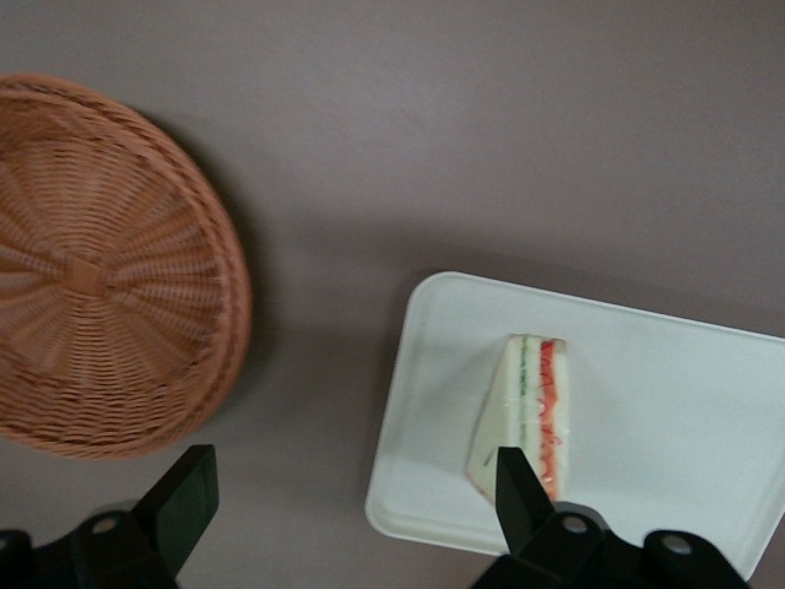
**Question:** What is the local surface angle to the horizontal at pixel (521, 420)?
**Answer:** 46 deg

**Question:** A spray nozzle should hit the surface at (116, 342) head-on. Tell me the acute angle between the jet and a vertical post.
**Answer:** 1 deg

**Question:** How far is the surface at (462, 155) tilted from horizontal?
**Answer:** 0 deg

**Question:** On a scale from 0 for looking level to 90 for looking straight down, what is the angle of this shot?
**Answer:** 75 deg

